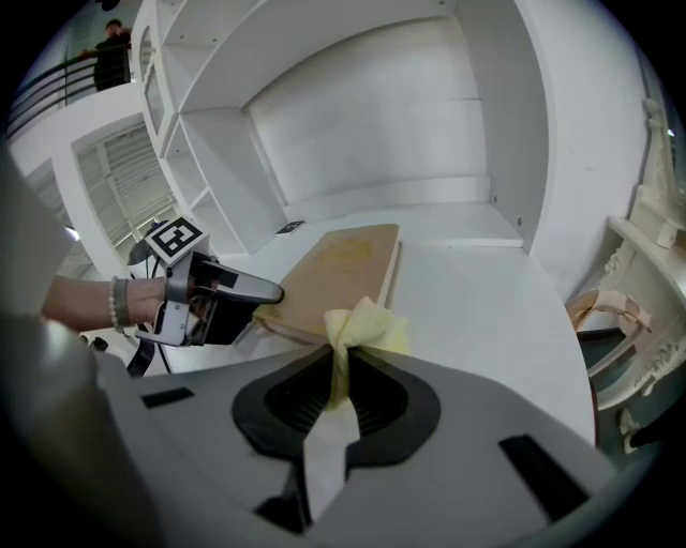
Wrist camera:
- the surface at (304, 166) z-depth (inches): 19.7
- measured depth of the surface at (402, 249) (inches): 10.9
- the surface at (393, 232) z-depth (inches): 9.7
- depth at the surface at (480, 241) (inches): 8.8
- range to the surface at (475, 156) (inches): 11.4
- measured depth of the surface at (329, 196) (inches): 20.0
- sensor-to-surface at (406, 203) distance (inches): 16.7
